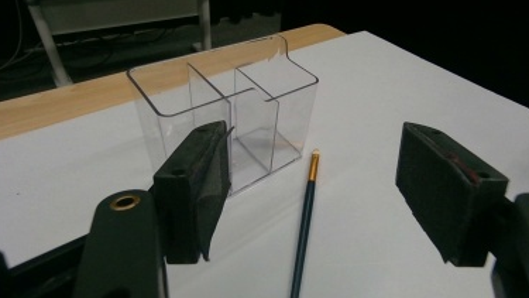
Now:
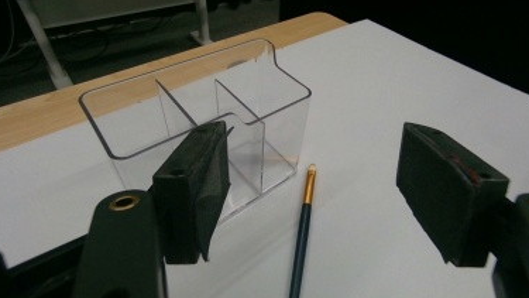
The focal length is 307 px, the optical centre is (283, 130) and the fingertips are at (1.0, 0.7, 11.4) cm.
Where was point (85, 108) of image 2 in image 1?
[133, 80]
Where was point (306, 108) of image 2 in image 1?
[313, 95]
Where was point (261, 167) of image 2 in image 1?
[272, 148]
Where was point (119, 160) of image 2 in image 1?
[164, 117]
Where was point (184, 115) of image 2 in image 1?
[212, 88]
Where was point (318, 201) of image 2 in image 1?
[321, 179]
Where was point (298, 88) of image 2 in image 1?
[307, 76]
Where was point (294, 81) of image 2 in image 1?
[303, 70]
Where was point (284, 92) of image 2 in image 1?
[294, 79]
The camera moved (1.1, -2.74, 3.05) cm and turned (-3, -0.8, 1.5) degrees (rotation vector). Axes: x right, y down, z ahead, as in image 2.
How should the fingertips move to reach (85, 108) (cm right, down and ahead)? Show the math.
In image 1: (133, 80)
Lens distortion: small
With the camera's turn undone = (133, 80) rotated by (3, 0.8, -1.5) degrees = (135, 68)
Shift in x = 135 - 85 = 50 px
Pixels from centre = 135 - 283 = -148 px
Depth = (focal length · move right - pixels from centre · move ahead) / shift = (307 · 1.1 - (-148) · 3.05) / 50 = (337.7 - (-451.4)) / 50 = 789.1 / 50 = 15.8 cm
Right of the camera = (x - centre x) · depth / focal length = (85 - 283) · 15.8 / 307 = -10.2 cm
Down from the camera = (y - centre y) · depth / focal length = (108 - 130) · 15.8 / 307 = -1.1 cm
Offset = (right, down, depth) - fingertips = (-10.2, -1.1, 15.8) - (1.0, 0.7, 11.4) = (-11.2, -1.8, 4.4) cm
Between the fingers? no
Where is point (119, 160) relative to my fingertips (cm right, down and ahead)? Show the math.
In image 1: (164, 117)
Lens distortion: small
With the camera's turn undone = (164, 117) rotated by (3, 0.8, -1.5) degrees = (168, 104)
Shift in y = 104 - 160 = -56 px
Pixels from centre = 104 - 130 = -26 px
Depth = (focal length · move down - pixels from centre · move ahead) / shift = (307 · (-2.74) - (-26) · 3.05) / (-56) = (-841.18 - (-79.3)) / (-56) = -761.88 / (-56) = 13.6 cm
Right of the camera = (x - centre x) · depth / focal length = (119 - 283) · 13.6 / 307 = -7.3 cm
Down from the camera = (y - centre y) · depth / focal length = (160 - 130) · 13.6 / 307 = 1.3 cm
Offset = (right, down, depth) - fingertips = (-7.3, 1.3, 13.6) - (1.0, 0.7, 11.4) = (-8.3, 0.6, 2.2) cm
Between the fingers? no
